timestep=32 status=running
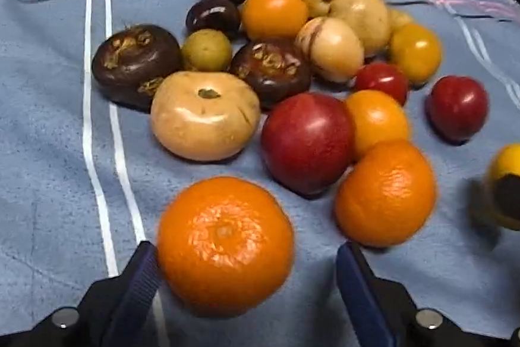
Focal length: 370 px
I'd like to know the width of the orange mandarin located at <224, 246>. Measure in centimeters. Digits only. 4.3
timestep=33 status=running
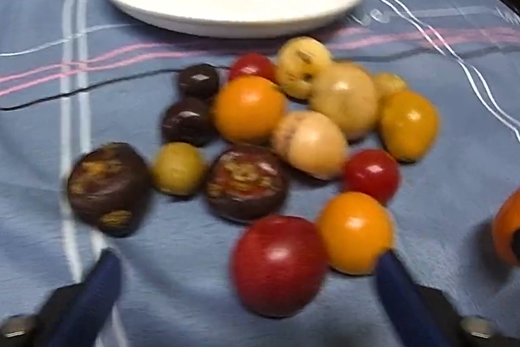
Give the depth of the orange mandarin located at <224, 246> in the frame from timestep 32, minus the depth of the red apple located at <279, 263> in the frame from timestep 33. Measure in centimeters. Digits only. -2.6
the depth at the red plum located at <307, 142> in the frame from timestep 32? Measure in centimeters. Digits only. 13.7
